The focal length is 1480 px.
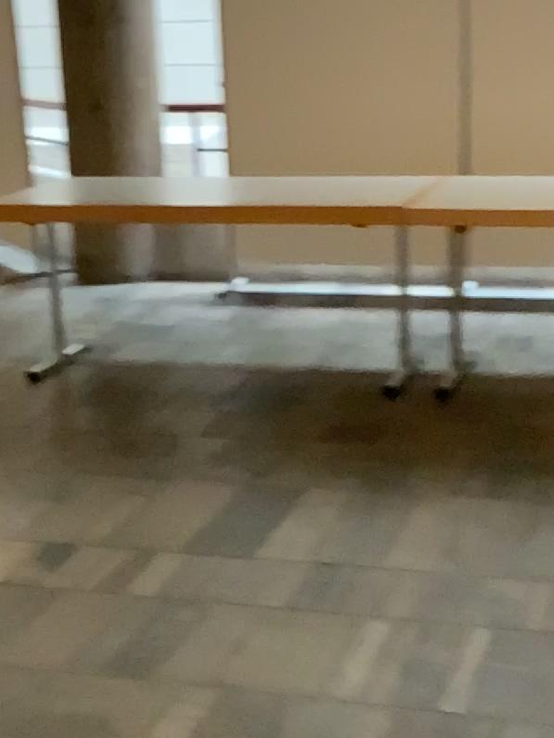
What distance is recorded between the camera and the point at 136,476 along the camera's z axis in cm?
476

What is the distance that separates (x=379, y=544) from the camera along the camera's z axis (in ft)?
13.5

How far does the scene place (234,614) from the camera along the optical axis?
3.71m

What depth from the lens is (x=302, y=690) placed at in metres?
3.28
